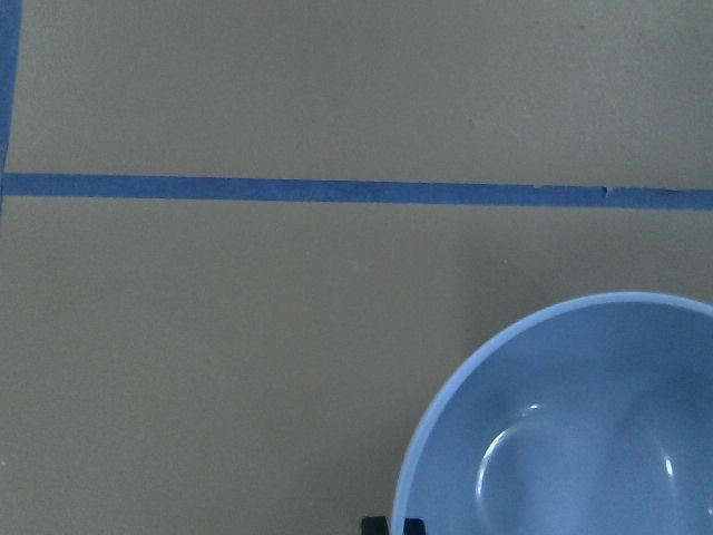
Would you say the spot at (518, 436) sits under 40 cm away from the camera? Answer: yes
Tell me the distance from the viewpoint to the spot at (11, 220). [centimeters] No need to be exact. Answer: 22 cm.
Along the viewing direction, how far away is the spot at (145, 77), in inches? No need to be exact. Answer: Estimated at 9 in.
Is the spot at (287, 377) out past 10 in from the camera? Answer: no
